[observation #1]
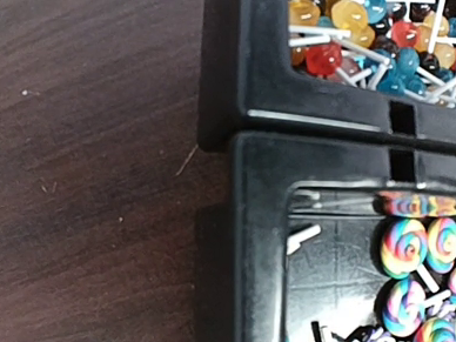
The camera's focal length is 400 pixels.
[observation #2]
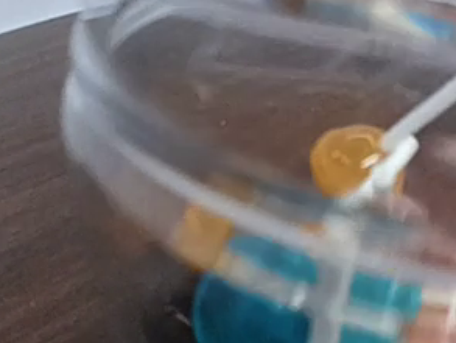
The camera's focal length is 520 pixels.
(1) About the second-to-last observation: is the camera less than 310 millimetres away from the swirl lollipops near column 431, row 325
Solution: Yes
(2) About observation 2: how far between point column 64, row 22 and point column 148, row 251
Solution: I get 285 millimetres.
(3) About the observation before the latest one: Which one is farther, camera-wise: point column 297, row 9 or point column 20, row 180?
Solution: It would be point column 20, row 180.
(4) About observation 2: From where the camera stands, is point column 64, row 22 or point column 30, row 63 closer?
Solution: Should be point column 30, row 63.
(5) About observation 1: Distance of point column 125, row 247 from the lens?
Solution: Approximately 195 millimetres.
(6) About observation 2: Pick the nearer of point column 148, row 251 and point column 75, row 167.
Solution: That would be point column 148, row 251.
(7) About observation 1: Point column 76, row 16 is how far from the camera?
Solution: It's about 212 millimetres away.
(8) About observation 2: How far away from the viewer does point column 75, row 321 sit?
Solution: Point column 75, row 321 sits about 151 millimetres away.
